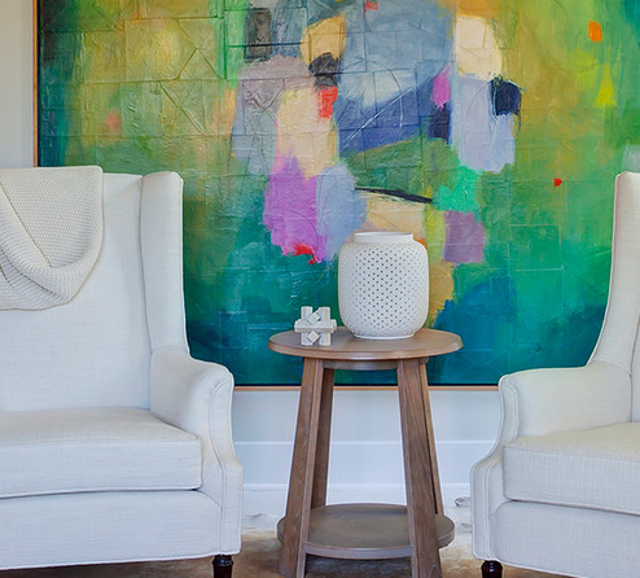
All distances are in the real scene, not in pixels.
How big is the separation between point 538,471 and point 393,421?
3.95 feet

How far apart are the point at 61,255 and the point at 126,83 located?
2.54 feet

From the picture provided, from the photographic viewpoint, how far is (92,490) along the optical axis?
2.48 metres

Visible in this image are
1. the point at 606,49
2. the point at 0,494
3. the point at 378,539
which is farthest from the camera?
the point at 606,49

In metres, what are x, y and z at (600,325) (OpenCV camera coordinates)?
(0.91, 0.12, 3.53)

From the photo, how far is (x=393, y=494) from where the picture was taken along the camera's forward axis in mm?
3529

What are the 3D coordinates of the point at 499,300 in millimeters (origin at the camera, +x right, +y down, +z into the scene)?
(578, 34, 3506)

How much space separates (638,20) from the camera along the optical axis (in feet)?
11.2

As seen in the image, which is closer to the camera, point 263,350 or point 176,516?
point 176,516

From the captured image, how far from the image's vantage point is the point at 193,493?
8.28 feet

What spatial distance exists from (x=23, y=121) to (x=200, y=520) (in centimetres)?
164

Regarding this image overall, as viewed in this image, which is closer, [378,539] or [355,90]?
[378,539]

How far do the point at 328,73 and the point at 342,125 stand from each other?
172 millimetres

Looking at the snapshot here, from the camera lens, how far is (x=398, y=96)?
345 cm

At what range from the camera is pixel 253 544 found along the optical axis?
123 inches

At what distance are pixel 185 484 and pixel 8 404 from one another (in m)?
0.65

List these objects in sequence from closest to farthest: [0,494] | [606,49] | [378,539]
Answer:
[0,494], [378,539], [606,49]

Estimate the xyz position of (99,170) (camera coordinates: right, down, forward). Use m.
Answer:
(-0.62, -0.33, 3.04)

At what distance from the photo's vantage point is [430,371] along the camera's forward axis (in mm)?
3530

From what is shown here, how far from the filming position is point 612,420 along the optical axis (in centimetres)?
272

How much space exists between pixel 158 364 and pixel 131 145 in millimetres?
916

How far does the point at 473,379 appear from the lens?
3.53 meters

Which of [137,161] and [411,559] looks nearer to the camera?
[411,559]
